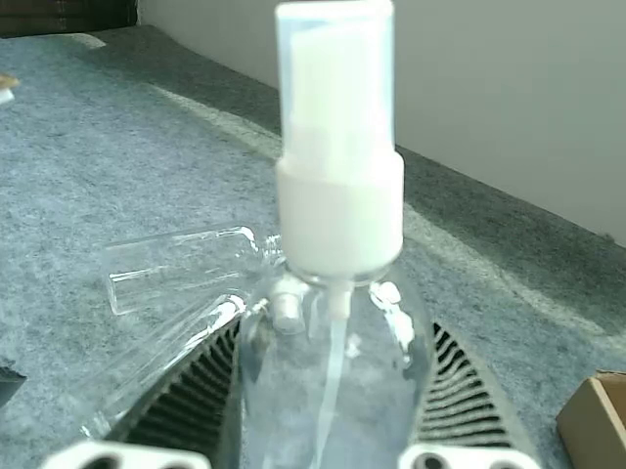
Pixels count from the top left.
Looking through the camera, pixel (593, 412) is about 0.22 m away.
Pixel (33, 408) lies at roughly 0.20 m from the camera.
From where the picture was taken, pixel (249, 195) is about 0.37 m away.
In this image, the depth of pixel (408, 96) is roughly 0.47 m.
In this photo, of pixel (606, 38) and pixel (162, 270), the more distant one is pixel (606, 38).
Pixel (408, 96) lies at a distance from pixel (249, 195) of about 0.22 m.
In this image, the depth of pixel (589, 319) is roughly 0.32 m.
